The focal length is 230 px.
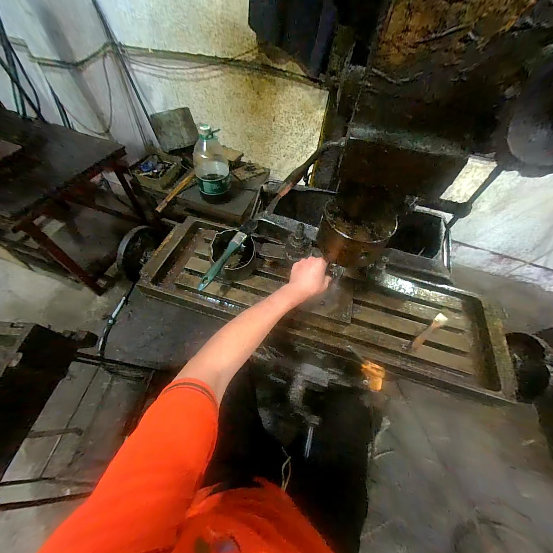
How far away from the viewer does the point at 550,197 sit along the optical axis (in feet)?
4.090

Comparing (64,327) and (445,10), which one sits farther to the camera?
(64,327)

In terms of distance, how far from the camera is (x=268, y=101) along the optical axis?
4.448ft

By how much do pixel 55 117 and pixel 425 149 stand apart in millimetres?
2877

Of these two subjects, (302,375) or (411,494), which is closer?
(302,375)

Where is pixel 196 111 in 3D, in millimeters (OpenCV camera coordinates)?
(-533, -1102, 1551)

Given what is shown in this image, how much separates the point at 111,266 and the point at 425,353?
1695 mm

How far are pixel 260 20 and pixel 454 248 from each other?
1845 millimetres

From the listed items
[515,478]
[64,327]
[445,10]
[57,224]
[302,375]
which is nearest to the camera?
[445,10]

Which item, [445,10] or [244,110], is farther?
[244,110]

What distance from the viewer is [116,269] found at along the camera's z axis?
1.488 m

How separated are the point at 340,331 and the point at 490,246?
1797 millimetres

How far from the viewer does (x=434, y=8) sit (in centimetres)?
17.2

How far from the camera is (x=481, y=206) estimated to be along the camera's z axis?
1.445 m

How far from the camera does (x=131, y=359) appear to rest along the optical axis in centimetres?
135.5

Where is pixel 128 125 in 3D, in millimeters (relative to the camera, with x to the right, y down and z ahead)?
(-1049, -1076, 1655)

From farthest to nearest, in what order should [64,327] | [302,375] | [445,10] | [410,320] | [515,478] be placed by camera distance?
[64,327] → [515,478] → [302,375] → [410,320] → [445,10]

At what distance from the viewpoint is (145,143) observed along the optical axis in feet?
5.913

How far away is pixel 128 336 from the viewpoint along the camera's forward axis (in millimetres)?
1403

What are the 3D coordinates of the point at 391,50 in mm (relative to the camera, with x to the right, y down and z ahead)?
(97, -190, 196)

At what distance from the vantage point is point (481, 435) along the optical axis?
1.129 metres

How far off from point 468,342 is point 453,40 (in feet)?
1.843

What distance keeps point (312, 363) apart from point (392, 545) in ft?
3.552
